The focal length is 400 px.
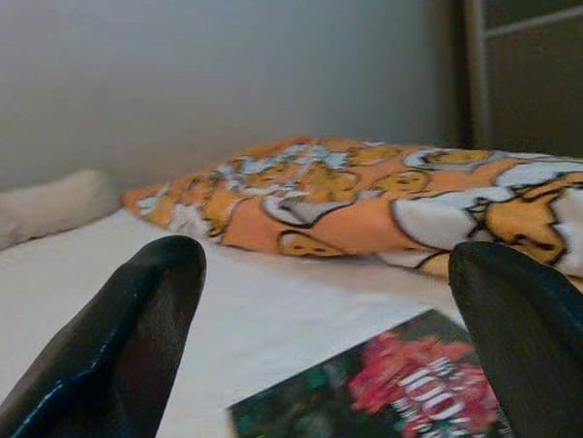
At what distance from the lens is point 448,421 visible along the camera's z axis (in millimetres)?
255

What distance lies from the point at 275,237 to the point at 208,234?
0.19 meters

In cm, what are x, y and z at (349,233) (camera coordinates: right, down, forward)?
(6.6, 1.6, 45.3)

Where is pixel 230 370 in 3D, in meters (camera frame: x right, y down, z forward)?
(-0.056, 0.140, 0.366)

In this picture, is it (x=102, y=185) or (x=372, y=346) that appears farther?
(x=102, y=185)

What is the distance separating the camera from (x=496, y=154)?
710mm

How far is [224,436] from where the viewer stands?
0.30 metres

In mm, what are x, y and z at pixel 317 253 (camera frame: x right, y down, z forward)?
(33, 45, 517)

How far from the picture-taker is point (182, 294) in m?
0.09

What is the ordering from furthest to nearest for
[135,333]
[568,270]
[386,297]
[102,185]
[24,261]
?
[102,185], [24,261], [386,297], [568,270], [135,333]

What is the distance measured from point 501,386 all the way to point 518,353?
11 millimetres

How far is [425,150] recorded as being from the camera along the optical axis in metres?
0.84

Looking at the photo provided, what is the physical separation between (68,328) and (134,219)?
967 mm

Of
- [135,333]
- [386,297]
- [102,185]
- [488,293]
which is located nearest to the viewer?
[135,333]

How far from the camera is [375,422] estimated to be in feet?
0.88

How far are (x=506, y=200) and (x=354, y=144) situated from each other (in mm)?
675

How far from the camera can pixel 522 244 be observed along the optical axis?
330mm

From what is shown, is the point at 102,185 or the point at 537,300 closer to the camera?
the point at 537,300

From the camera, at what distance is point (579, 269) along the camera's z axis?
0.992 feet

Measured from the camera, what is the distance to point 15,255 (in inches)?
35.72

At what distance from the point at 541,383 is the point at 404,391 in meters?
0.24

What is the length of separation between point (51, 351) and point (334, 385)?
278 mm

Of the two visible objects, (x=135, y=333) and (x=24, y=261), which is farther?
(x=24, y=261)
